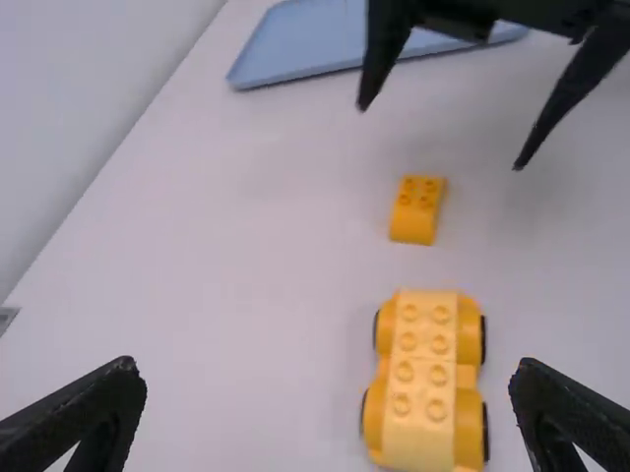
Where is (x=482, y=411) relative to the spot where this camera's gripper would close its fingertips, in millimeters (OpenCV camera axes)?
(74, 46, 84)

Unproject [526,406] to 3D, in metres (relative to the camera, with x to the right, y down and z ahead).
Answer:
(0.047, 0.039, 0.089)

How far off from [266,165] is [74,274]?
0.718ft

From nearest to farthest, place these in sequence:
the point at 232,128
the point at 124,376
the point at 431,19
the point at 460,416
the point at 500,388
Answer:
the point at 124,376 < the point at 460,416 < the point at 500,388 < the point at 431,19 < the point at 232,128

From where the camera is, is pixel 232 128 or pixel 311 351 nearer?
pixel 311 351

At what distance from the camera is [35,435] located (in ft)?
0.20

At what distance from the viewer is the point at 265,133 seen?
0.44m

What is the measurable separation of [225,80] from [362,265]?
41.1 centimetres

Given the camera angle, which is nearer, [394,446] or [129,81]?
[394,446]

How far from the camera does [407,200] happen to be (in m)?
0.28

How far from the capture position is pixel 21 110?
0.43 m

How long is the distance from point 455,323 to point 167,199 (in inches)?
12.97

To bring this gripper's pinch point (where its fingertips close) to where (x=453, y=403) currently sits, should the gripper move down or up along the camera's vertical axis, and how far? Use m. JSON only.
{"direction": "down", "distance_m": 0.041}

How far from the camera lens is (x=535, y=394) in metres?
0.08

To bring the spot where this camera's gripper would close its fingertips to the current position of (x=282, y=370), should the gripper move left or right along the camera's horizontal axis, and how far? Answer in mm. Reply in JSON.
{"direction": "left", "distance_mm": 28}

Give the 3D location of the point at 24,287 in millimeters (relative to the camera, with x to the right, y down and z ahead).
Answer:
(-305, 49, 388)

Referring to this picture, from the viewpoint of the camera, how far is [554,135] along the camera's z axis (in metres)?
0.31

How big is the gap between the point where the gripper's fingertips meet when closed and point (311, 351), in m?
0.17

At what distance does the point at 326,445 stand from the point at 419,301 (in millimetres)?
97

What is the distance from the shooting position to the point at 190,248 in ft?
1.15

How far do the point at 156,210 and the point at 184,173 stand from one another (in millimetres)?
57

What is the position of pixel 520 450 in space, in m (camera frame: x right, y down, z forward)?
(0.098, 0.105, 0.189)

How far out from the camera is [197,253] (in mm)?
345

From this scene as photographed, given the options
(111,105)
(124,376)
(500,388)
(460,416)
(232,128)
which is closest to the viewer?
(124,376)

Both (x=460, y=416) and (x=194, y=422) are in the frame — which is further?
(x=194, y=422)

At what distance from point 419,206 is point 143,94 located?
52.1cm

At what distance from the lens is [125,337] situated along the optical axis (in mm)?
307
